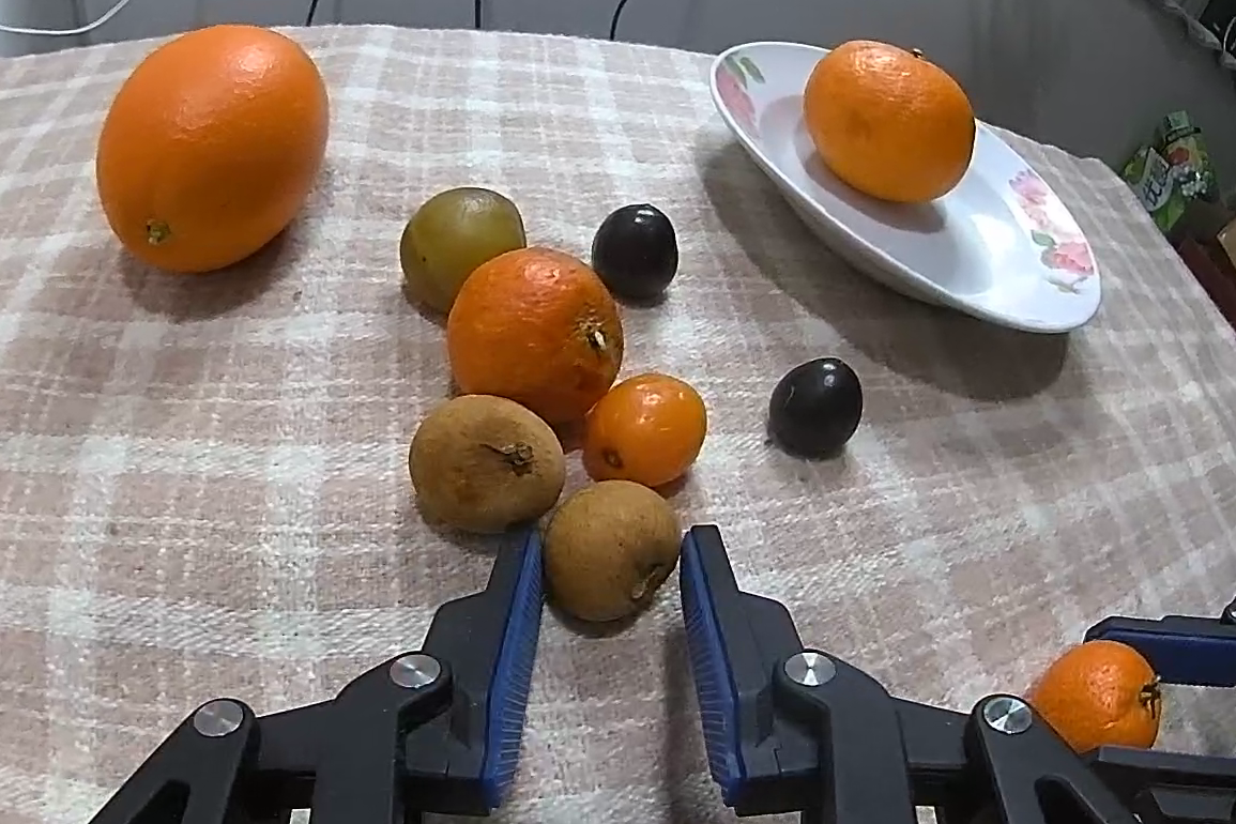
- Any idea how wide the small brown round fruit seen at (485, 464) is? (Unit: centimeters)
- 3.0 centimeters
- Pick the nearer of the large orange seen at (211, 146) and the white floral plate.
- The large orange is closer to the camera.
